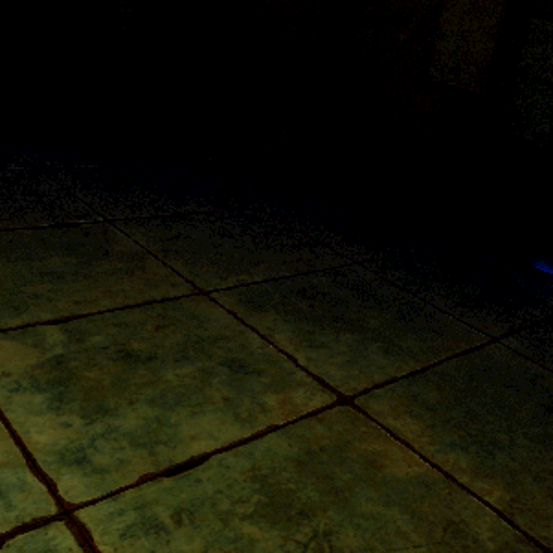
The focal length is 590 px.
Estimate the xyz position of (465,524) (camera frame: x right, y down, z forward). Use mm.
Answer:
(629, 831, 1792)

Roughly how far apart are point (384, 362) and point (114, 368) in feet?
3.86

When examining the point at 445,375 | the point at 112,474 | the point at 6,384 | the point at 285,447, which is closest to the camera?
the point at 112,474

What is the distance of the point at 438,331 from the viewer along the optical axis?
309 cm

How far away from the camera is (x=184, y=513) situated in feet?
5.88

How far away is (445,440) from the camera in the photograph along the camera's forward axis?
2210mm

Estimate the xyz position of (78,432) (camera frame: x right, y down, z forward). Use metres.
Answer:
(-0.67, 0.55, 2.12)

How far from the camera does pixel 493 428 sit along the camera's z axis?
2.30 meters

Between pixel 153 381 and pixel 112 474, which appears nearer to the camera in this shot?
pixel 112 474

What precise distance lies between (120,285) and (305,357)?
3.54ft

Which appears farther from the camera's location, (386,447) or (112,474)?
(386,447)

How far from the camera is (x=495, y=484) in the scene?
1.98 m

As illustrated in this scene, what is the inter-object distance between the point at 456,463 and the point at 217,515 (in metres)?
0.91

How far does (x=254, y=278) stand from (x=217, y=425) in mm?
1380

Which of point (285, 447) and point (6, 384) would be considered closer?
point (285, 447)

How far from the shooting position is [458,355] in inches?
113

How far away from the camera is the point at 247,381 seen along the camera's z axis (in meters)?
2.49

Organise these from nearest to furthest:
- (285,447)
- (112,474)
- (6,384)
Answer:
(112,474) < (285,447) < (6,384)

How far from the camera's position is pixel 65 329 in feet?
9.03

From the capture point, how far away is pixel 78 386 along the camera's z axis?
7.77 ft

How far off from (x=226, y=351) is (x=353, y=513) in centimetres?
108

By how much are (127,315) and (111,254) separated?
73cm

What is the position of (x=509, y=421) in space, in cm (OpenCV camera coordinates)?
(101, 63, 236)
